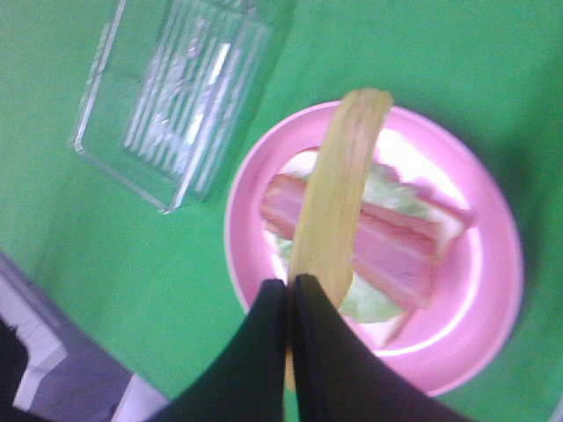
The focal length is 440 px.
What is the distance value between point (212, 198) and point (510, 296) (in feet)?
0.82

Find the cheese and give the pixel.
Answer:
(339, 189)

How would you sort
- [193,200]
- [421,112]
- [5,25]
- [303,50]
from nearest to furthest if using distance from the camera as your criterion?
[421,112] → [303,50] → [193,200] → [5,25]

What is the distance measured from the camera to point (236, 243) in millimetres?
359

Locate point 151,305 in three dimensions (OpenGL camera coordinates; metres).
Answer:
(-0.129, -0.109, -0.437)

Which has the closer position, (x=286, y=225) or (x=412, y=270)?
(x=412, y=270)

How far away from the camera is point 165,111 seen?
0.43 meters

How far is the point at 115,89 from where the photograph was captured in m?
0.46

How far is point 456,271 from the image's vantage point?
0.993 feet

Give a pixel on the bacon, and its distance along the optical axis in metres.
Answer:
(400,251), 0.291 metres

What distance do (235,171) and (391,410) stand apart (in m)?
0.34

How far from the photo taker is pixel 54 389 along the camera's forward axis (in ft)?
3.24

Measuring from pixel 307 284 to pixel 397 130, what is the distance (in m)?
0.23

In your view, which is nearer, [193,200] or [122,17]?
[193,200]

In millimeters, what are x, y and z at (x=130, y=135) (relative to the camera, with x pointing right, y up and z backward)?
(-154, 60, -448)

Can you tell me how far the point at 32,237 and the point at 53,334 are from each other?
596 mm

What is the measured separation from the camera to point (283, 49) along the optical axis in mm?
371

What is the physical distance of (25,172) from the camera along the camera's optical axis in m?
0.53

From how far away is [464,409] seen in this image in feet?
1.00
